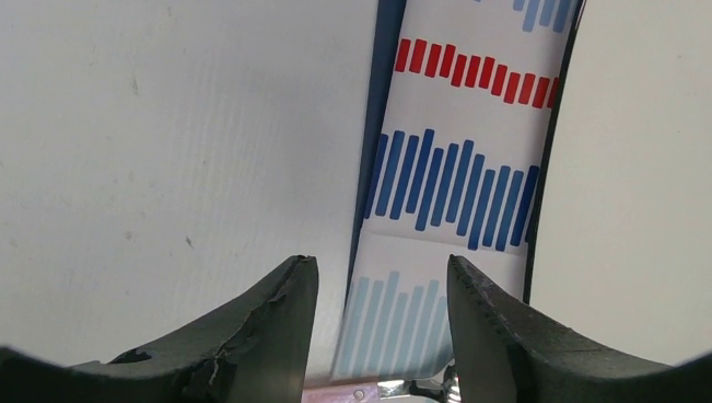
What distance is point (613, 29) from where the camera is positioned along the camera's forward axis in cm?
23.9

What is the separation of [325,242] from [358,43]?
0.113 meters

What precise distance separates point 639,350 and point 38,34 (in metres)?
0.392

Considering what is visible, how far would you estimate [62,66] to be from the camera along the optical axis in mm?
276

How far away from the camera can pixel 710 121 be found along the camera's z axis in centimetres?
24.6

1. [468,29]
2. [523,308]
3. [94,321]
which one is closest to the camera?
[523,308]

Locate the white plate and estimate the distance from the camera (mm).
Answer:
(702,160), 249 mm

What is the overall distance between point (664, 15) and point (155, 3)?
0.893 feet

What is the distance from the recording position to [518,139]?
26.0cm

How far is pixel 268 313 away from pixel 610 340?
0.251 meters

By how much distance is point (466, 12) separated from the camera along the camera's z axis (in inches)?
9.74

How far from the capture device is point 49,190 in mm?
289

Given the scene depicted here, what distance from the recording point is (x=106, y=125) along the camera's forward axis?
279mm

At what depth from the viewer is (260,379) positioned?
0.291 ft

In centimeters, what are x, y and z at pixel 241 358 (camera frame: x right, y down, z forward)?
(-1.8, 2.5, 7.7)

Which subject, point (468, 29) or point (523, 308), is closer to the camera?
point (523, 308)

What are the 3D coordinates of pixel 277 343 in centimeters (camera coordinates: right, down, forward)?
(-1.7, 3.0, 10.1)

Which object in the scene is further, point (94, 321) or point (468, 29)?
point (94, 321)
